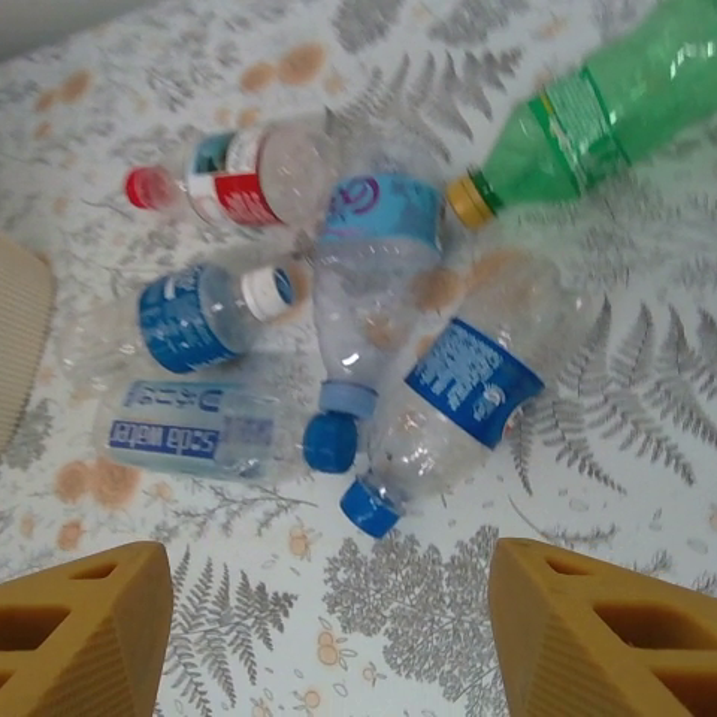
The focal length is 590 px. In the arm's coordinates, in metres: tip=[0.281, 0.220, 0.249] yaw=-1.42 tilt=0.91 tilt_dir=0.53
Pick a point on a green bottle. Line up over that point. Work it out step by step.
Green bottle: at (699, 56)
Going straight down, the gripper lands at: (534, 576)
Offset right in the image ~ 0.112 m
Offset up in the image ~ 0.225 m
Image right, in the arm's axes = (cos(yaw), sin(yaw)) = (cos(-1.42), sin(-1.42)) = (0.150, -0.989)
Image up, in the arm's axes = (-sin(yaw), cos(yaw)) = (0.989, 0.150)
Move = offset right * image right + offset up * image up = 0.112 * (0.150, -0.989) + 0.225 * (0.989, 0.150) = (0.239, -0.077) m
New position = tip + move = (0.281, 0.220) + (0.239, -0.077) = (0.520, 0.143) m
Distance to move = sqrt(0.239**2 + (-0.077)**2) = 0.251 m
Lined up before moving (within 0.02 m)? 0.251 >= 0.02, so no
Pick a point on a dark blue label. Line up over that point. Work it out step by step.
Dark blue label: at (466, 374)
Going straight down, the gripper lands at: (534, 576)
Offset right in the image ~ -0.011 m
Offset up in the image ~ 0.089 m
Image right, in the arm's axes = (cos(yaw), sin(yaw)) = (cos(-1.42), sin(-1.42)) = (0.150, -0.989)
Image up, in the arm's axes = (-sin(yaw), cos(yaw)) = (0.989, 0.150)
Move = offset right * image right + offset up * image up = -0.011 * (0.150, -0.989) + 0.089 * (0.989, 0.150) = (0.086, 0.024) m
New position = tip + move = (0.281, 0.220) + (0.086, 0.024) = (0.367, 0.244) m
Distance to move = sqrt(0.086**2 + 0.024**2) = 0.089 m
Lined up before moving (within 0.02 m)? 0.089 >= 0.02, so no
